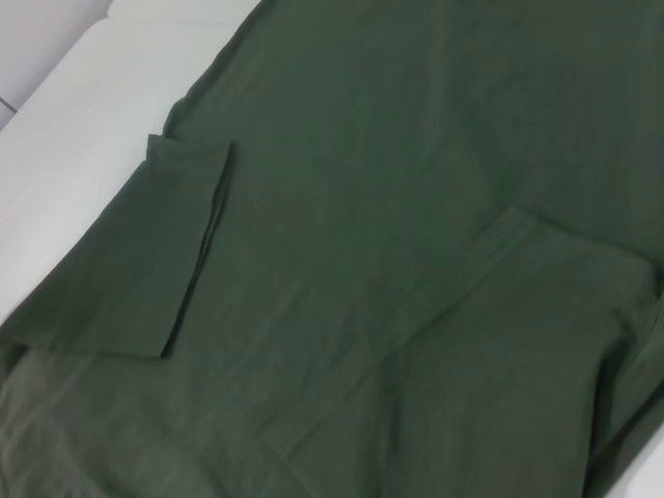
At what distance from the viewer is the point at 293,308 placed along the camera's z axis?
0.383 m

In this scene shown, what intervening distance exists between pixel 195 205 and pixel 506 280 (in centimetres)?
26.0

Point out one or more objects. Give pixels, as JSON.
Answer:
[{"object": "grey strip", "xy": [7, 105]}]

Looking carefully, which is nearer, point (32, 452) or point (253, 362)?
point (253, 362)

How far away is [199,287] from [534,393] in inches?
9.52

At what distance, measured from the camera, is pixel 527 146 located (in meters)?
0.363

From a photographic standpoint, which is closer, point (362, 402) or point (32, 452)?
point (362, 402)

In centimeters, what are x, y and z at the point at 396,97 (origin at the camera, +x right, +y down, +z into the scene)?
(4.1, -10.9, 44.2)

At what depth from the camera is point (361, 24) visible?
51.2 cm

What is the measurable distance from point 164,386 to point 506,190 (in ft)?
0.792

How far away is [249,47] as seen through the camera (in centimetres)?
57.8

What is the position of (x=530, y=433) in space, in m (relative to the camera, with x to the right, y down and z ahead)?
(0.083, 0.079, 0.274)

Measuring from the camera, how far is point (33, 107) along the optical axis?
2.477ft

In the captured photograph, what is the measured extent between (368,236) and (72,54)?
0.577m

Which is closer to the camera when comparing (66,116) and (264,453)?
(264,453)

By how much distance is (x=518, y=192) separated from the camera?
0.348 m

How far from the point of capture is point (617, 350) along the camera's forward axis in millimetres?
274

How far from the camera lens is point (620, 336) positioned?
0.277 meters
